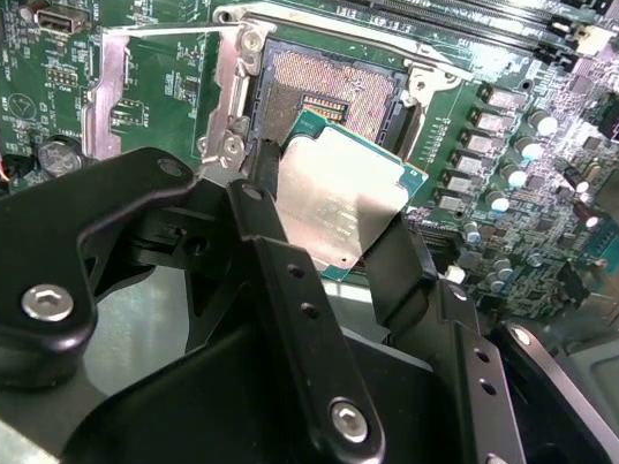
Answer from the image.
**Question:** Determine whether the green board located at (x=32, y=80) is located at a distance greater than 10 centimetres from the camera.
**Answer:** yes

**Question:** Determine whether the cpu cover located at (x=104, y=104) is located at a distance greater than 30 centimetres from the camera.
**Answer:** no

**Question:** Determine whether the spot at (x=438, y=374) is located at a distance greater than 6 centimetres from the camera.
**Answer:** yes

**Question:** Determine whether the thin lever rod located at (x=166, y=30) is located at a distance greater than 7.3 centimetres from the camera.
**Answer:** yes

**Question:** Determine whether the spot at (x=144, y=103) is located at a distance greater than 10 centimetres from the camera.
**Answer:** yes

